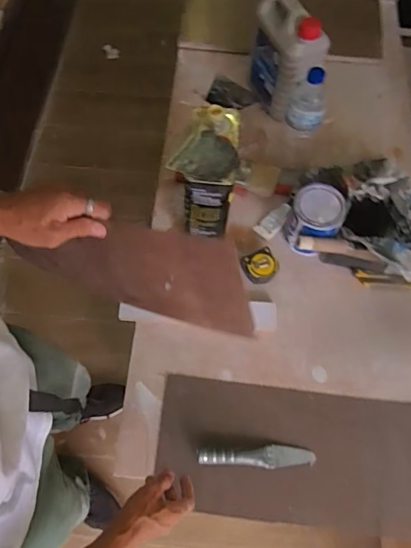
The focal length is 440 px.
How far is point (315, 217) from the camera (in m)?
0.869
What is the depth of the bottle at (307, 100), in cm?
88.7
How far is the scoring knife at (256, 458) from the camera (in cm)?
77.0
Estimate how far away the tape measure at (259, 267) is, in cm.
92.2
